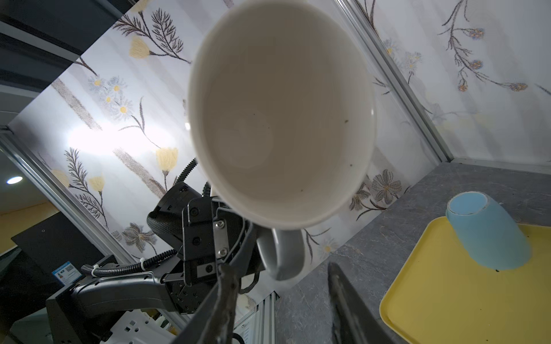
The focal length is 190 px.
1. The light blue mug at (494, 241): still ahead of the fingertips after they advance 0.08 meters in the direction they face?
yep
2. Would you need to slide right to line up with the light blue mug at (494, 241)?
yep
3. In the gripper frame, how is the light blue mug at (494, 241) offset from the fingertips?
right by 0.343 meters / down by 0.156 meters / forward by 0.161 meters
